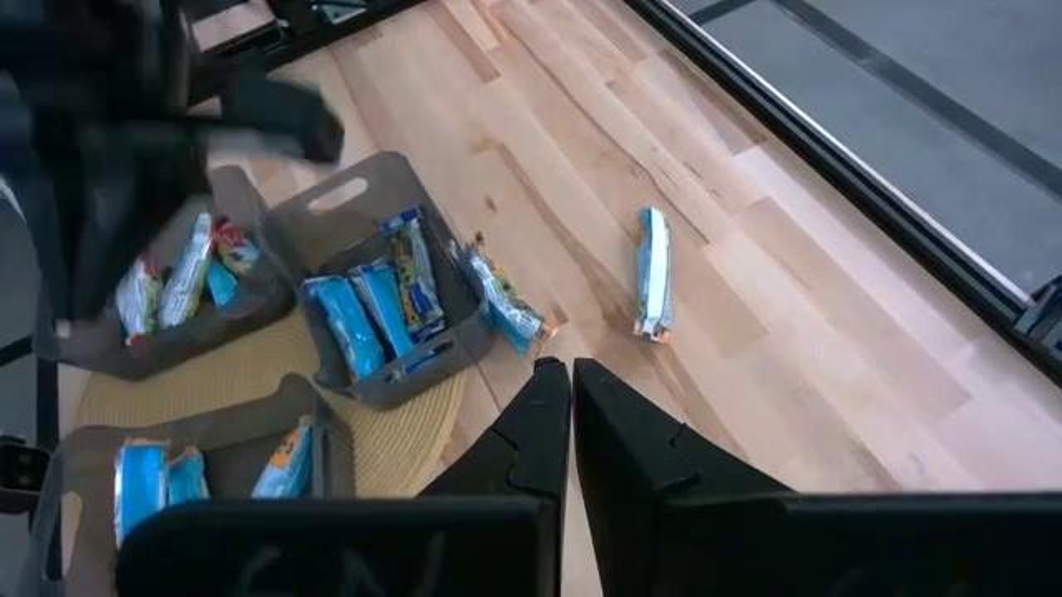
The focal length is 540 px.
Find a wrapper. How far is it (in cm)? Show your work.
Pixel: (286, 475)
Endpoints: (274, 453), (309, 475)
Span in pixels = sqrt((309 - 274)**2 + (475 - 453)**2) = 41 px
Real span ~ 3.1 cm
Depth = focal length * real span / span in pixels = 540 * 3.1 / 41 = 40.8 cm
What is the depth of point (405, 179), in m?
0.488
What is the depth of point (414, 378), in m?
0.429
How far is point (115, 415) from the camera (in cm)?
48.3
